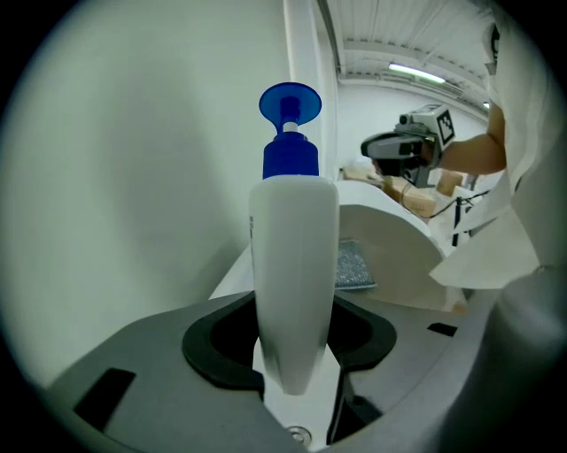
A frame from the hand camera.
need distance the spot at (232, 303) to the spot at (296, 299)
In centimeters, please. 3.7 centimeters
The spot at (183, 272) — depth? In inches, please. 9.9 inches
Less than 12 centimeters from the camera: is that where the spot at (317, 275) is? yes
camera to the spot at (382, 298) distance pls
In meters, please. 0.215 meters
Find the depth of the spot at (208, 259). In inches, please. 12.5 inches
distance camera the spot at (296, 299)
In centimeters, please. 6.0 centimeters
